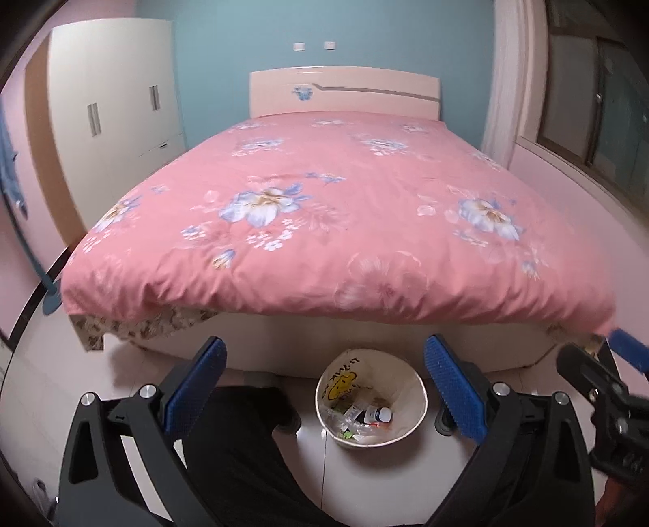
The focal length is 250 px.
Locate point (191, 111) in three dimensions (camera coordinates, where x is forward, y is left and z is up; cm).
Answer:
(198.8, 147.1, 170.9)

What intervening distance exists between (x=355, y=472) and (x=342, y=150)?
1183 mm

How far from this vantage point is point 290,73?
1.742 m

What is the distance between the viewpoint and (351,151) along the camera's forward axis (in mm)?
953

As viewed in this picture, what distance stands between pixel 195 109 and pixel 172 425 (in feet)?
9.641

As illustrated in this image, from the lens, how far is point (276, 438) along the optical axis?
0.638m

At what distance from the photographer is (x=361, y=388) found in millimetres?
682

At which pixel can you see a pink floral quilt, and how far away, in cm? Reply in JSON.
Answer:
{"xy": [324, 211], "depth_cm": 55.9}

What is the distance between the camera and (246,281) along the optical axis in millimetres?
396

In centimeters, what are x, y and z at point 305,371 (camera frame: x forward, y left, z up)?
(73.3, 6.7, -32.0)

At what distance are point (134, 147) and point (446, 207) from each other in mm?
2350

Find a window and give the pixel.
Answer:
(600, 101)

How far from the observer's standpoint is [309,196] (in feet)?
2.040

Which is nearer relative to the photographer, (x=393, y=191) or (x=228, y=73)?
(x=393, y=191)

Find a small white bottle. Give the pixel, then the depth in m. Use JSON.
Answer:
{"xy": [379, 415], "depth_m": 0.631}

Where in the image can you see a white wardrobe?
(109, 109)

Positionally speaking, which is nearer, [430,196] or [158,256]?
[158,256]

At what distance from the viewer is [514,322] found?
15.48 inches

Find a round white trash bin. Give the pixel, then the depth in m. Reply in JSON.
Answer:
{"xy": [417, 399], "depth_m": 0.501}

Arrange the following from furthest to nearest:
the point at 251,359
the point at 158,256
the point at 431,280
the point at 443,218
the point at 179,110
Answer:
the point at 179,110 → the point at 251,359 → the point at 443,218 → the point at 158,256 → the point at 431,280

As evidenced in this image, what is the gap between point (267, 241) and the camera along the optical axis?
0.452 m

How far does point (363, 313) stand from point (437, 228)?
0.263 m
